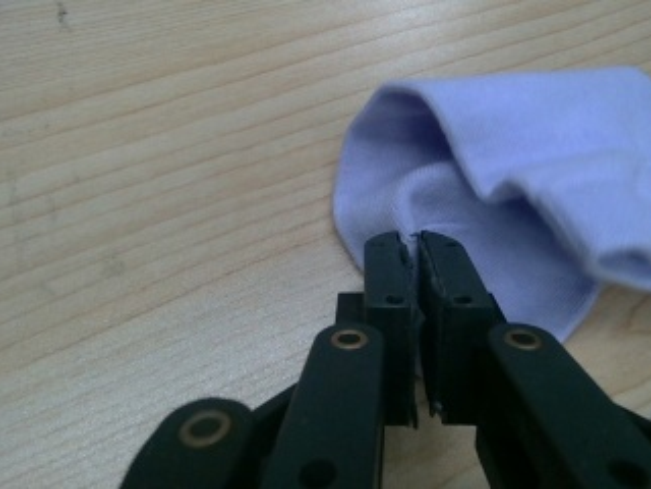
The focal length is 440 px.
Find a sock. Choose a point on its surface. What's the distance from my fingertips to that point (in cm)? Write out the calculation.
Where the fingertips would meet: at (402, 274), depth: about 11.4 cm
Sock: at (593, 186), depth: about 9.1 cm
Forward = object depth - fingertip depth = 9.1 - 11.4 = -2.3 cm
Right of the fingertips: about 3.8 cm
Down from the fingertips: about -2.0 cm
Total distance = sqrt(forward^2 + right^2 + down^2) = sqrt((-2.3)^2 + 3.8^2 + (-2.0)^2) = 4.9 cm
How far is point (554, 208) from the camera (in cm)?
8.6
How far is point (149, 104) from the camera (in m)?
0.14
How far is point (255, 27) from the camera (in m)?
0.15
